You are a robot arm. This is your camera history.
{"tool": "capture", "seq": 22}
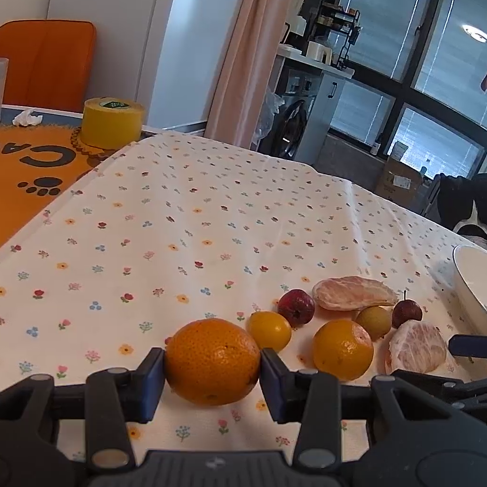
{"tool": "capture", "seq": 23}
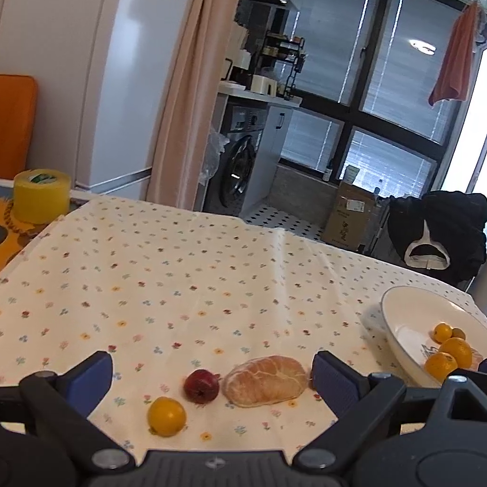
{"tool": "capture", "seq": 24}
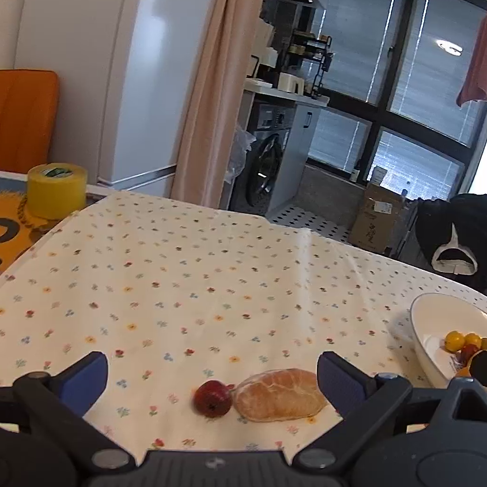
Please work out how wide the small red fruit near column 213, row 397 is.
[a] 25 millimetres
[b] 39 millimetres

a

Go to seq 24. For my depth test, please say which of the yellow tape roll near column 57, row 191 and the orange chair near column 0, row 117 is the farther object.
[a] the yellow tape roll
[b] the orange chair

b

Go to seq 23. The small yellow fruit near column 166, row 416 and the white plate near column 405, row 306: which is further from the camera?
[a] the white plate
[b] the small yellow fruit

a

